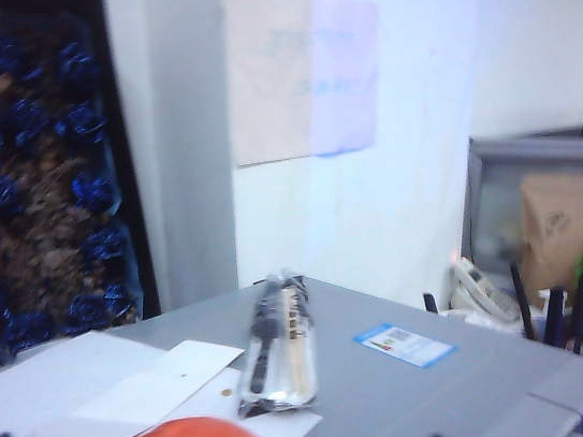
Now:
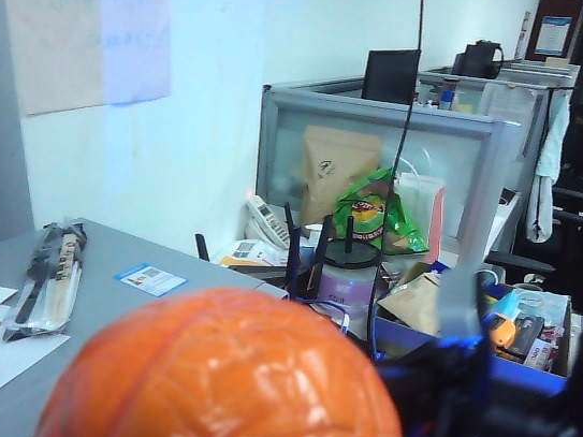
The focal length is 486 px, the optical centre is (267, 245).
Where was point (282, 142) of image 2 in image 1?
[488, 199]
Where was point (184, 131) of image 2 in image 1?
[387, 184]
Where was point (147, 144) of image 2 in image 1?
[350, 198]
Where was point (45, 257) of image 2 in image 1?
[270, 311]
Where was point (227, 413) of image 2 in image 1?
out of view
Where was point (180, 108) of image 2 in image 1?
[384, 159]
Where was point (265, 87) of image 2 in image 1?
[470, 138]
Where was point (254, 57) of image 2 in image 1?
[462, 102]
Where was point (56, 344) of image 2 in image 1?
[306, 426]
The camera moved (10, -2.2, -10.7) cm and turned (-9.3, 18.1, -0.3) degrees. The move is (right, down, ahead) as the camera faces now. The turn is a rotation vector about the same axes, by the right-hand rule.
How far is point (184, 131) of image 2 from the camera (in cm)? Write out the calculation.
Match in image 1: (387, 184)
Lens distortion: small
Without the rotation = (387, 184) rotated by (9.3, -18.1, 0.3) degrees = (233, 104)
Disparity in x = 233 - 184 = 49 px
Pixels from centre = 233 - 267 = -34 px
Depth = (focal length * move right - pixels from centre * move ahead) / disparity = (486 * 10 - (-34) * (-10.7)) / 49 = (4860 - 363.8) / 49 = 4496.2 / 49 = 91.8 cm
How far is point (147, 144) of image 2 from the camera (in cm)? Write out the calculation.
Match in image 1: (350, 198)
Lens distortion: small
Without the rotation = (350, 198) rotated by (9.3, -18.1, 0.3) degrees = (195, 116)
Disparity in x = 195 - 147 = 48 px
Pixels from centre = 195 - 267 = -72 px
Depth = (focal length * move right - pixels from centre * move ahead) / disparity = (486 * 10 - (-72) * (-10.7)) / 48 = (4860 - 770.4) / 48 = 4089.6 / 48 = 85.2 cm
